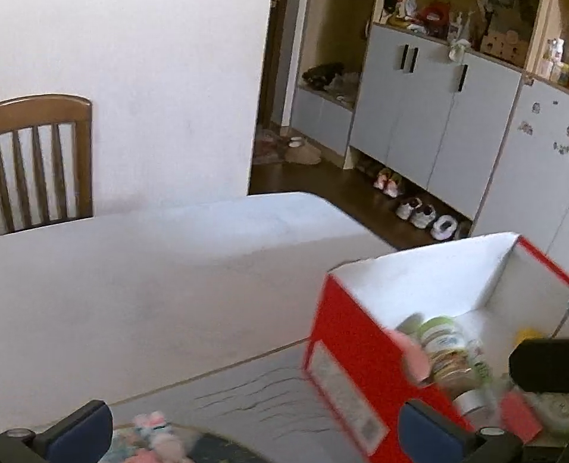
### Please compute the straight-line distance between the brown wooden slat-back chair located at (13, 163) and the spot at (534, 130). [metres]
approx. 1.969 m

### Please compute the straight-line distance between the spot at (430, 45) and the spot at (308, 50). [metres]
approx. 1.092 m

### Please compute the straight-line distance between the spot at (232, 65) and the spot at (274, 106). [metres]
approx. 1.999 m

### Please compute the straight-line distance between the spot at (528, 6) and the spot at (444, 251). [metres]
approx. 2.249 m

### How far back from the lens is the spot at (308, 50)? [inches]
approx. 117.5 in

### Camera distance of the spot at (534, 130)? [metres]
approx. 1.734 m

